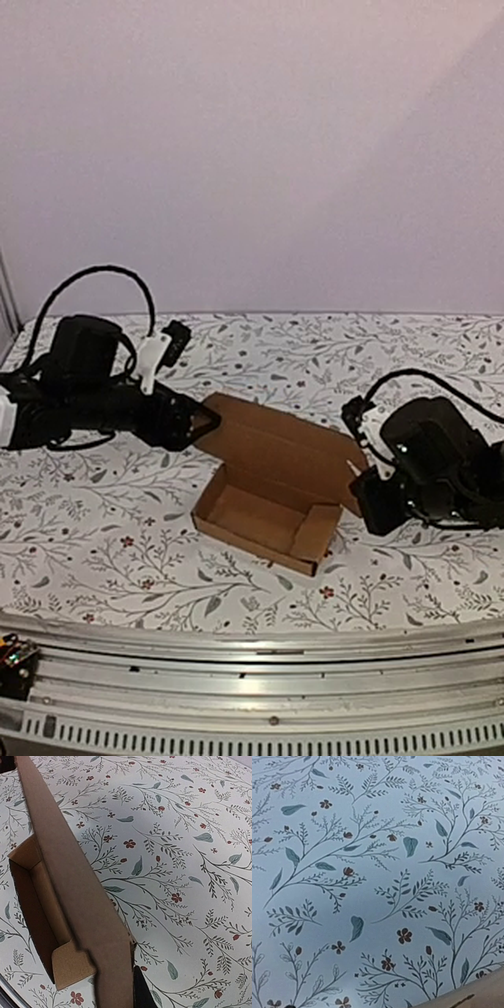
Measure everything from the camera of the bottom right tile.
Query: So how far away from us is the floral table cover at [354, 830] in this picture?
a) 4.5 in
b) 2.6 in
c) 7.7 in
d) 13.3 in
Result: d) 13.3 in
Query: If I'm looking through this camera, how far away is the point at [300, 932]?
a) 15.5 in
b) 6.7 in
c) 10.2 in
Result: c) 10.2 in
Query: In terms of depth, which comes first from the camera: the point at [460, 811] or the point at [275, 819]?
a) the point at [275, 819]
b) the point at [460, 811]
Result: a) the point at [275, 819]
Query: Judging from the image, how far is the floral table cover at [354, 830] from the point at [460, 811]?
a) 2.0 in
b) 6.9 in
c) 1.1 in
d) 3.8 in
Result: b) 6.9 in
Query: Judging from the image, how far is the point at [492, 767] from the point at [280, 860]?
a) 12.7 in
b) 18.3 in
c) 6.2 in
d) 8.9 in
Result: b) 18.3 in
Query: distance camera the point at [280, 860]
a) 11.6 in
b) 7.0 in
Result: a) 11.6 in
